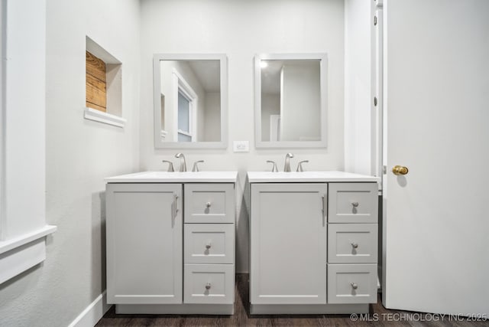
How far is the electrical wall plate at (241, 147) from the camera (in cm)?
197.4
